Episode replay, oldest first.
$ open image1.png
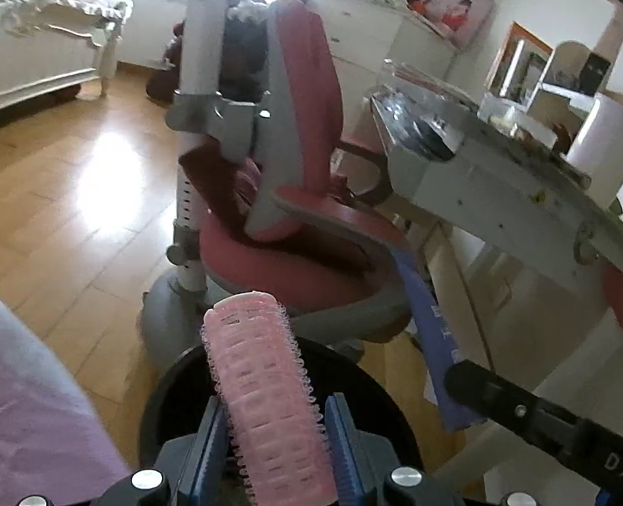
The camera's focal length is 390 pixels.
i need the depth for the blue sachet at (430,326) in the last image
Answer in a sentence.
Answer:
I'd estimate 18.6 cm.
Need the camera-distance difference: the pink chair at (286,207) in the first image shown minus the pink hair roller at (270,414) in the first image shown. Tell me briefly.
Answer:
By about 38.0 cm.
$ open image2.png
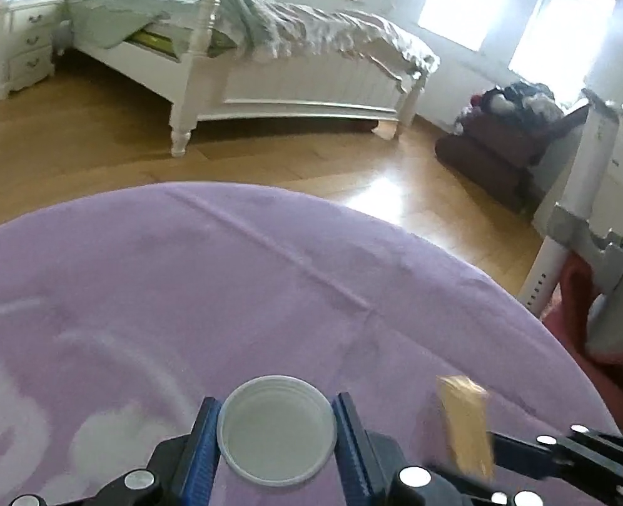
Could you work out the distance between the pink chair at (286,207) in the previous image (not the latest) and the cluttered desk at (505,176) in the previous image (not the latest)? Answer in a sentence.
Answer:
I'd say 26.5 cm.
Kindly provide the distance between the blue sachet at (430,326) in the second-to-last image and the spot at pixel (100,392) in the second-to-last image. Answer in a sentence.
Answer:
I get 78.7 cm.
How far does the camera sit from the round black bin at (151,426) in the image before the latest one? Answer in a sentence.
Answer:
The camera is 26.8 cm from the round black bin at (151,426) in the image before the latest one.
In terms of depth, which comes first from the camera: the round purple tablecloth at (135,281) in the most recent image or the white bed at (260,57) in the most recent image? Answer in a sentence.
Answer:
The closer one is the round purple tablecloth.
